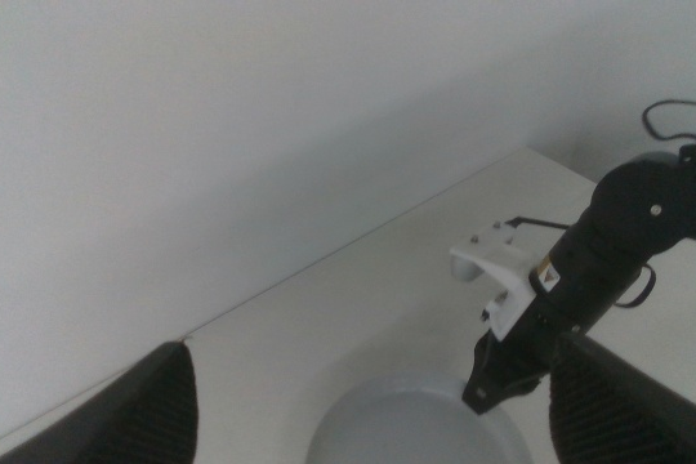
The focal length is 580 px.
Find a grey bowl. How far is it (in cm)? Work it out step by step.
Location: (413, 425)
Opposite edges: (322, 418), (508, 418)
Span in pixels = 508 − 322 = 186 px
Real span ≈ 18.7 cm
Distance = focal length × real span / span in pixels = 580 × 18.7 / 186 = 58.3 cm
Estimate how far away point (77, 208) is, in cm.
50.3
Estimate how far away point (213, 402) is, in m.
0.633
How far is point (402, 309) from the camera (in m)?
0.713
